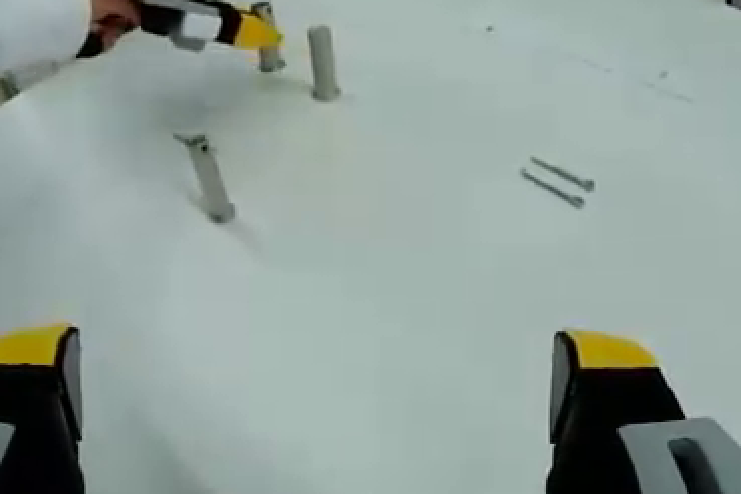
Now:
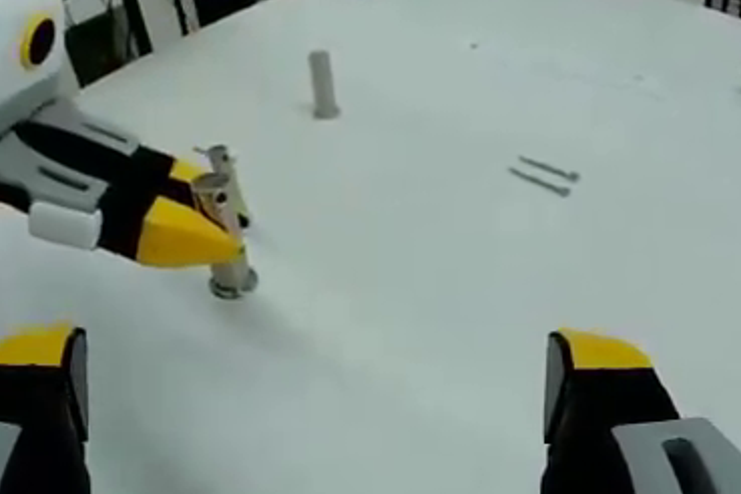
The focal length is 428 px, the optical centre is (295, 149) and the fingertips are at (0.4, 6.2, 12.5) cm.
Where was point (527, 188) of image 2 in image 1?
[539, 194]
